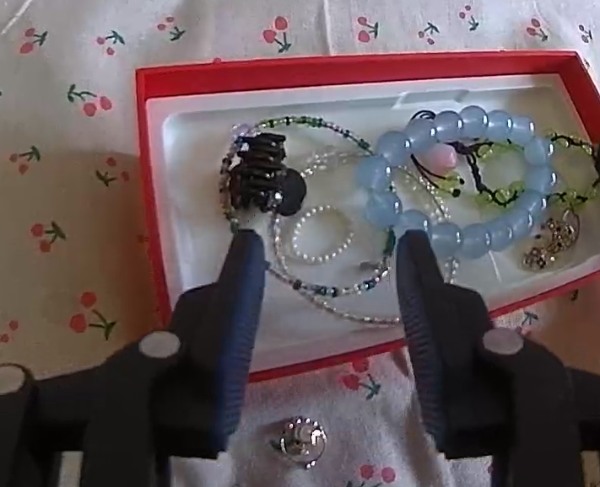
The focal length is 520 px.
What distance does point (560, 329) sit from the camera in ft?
0.688

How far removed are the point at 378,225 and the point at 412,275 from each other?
0.062 m

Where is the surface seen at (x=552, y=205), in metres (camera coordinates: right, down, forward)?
(0.096, -0.011, 0.182)

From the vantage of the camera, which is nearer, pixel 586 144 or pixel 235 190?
pixel 235 190

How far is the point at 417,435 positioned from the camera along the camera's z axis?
18.3 cm

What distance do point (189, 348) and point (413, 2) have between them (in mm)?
221

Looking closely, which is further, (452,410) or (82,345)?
(82,345)

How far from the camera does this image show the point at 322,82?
166 mm

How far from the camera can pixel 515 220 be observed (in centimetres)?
17.0

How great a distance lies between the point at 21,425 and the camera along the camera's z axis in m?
0.064

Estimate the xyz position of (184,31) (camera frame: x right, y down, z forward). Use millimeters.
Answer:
(-52, -90, 208)

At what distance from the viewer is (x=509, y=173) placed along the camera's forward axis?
18.1 cm

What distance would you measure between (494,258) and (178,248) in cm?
10.5

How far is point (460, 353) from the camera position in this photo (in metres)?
0.079

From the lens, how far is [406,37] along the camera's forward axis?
9.36 inches

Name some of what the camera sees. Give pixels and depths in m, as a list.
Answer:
- silver stud [300,438]: 0.173 m

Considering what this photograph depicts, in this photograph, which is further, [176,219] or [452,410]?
[176,219]

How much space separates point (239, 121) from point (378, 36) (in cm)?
11.0
